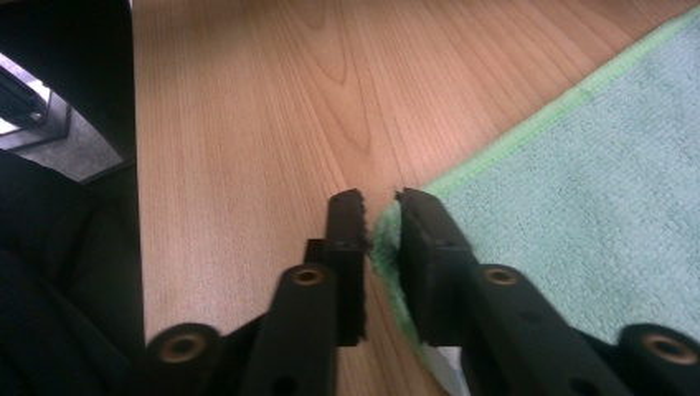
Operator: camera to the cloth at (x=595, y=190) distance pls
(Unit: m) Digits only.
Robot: 0.131
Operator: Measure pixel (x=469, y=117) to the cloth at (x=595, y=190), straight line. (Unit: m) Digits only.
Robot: 0.054
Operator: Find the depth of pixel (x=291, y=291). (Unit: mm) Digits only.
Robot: 66
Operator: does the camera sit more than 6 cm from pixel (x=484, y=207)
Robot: Yes.
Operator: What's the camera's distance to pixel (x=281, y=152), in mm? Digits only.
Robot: 154
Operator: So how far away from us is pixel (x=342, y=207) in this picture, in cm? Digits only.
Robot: 9.4
